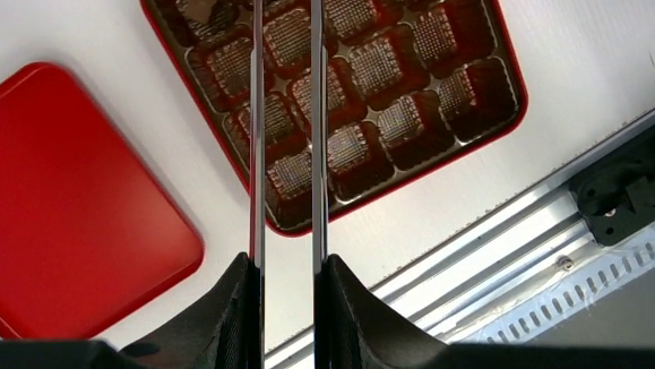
(1) Please report the left/right offset of the small red tray at pixel <60, 236> from the gripper. No need to be exact. Spell it out.
Solution: left: one hundred seventy-eight millimetres
(2) How far ahead of the fingertips is the small red tray at pixel <60, 236>, measured along the gripper's pointing direction? No need to be exact. Spell it out.
Solution: one hundred twenty-three millimetres
